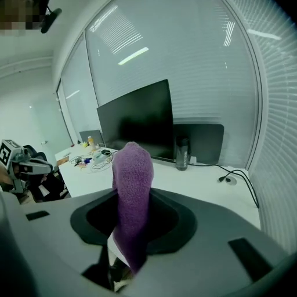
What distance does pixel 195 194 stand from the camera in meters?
0.36

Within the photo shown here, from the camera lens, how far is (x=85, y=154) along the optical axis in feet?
3.10

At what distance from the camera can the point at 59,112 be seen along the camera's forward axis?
1.64 metres

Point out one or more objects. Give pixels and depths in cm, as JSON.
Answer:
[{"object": "cloth", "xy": [132, 203], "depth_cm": 7.6}]

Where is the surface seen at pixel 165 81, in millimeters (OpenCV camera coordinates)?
(73, -256, 290)

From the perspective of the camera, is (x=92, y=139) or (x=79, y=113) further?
(x=79, y=113)

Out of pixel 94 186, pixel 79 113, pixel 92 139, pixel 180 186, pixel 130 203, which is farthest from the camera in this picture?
pixel 79 113

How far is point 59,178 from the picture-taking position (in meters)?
0.90

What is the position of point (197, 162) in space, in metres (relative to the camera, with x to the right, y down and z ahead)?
(0.304, 0.084, 0.518)

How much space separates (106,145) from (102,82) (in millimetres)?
606

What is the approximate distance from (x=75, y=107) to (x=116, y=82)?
1091 millimetres

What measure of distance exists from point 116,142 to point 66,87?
5.803ft

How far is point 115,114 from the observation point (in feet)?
1.67

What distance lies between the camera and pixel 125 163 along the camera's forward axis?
0.09m

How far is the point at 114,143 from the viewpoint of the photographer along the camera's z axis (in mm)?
653

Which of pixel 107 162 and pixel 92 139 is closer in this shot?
pixel 107 162

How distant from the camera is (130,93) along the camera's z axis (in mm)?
391

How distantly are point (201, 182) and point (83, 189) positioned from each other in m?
0.67
